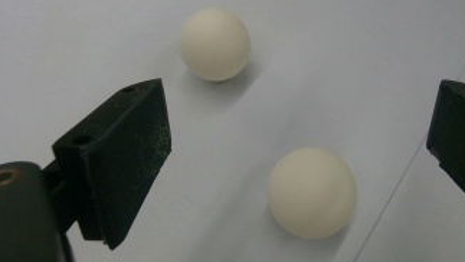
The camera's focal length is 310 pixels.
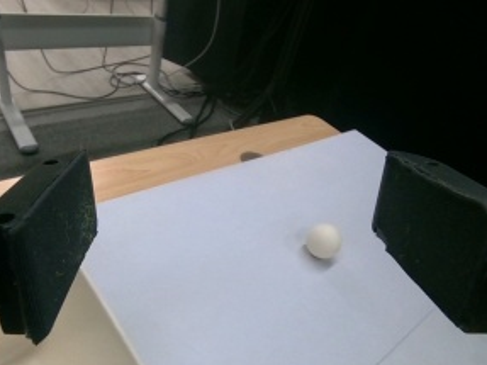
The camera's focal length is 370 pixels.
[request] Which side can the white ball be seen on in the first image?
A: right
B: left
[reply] A
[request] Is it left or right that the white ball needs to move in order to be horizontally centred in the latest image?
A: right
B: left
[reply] B
